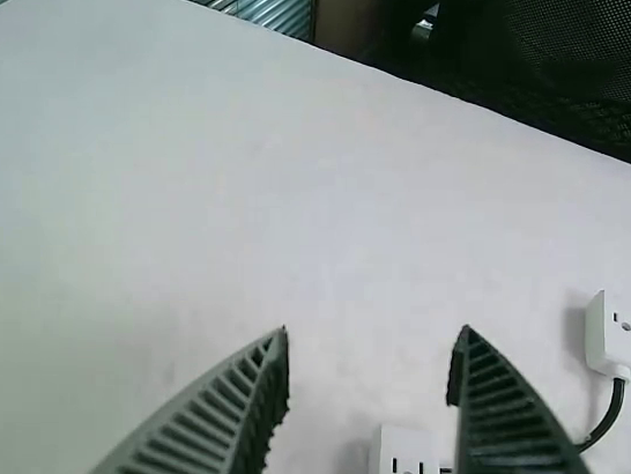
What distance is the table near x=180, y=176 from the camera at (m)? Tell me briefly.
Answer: The table near x=180, y=176 sits 0.382m from the camera.
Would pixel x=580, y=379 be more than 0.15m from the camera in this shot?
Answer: Yep
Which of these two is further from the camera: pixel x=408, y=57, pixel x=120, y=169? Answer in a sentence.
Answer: Between pixel x=408, y=57 and pixel x=120, y=169, the more distant from the lens is pixel x=408, y=57.
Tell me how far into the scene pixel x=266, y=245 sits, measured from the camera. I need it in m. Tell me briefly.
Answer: Judging by eye, pixel x=266, y=245 is 0.343m from the camera.
